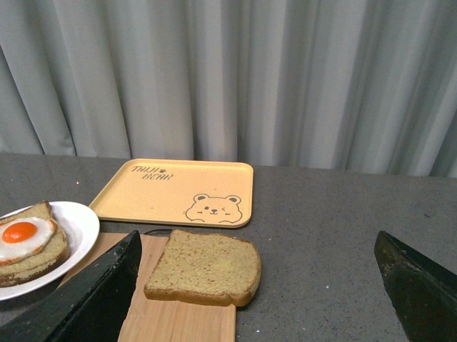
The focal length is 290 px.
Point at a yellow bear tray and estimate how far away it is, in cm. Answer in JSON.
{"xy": [158, 200], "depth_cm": 58.1}
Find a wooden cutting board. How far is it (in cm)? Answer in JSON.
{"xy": [179, 321], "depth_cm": 34.0}
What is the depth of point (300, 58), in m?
0.613
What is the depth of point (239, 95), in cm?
65.6
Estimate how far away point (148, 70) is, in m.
0.604
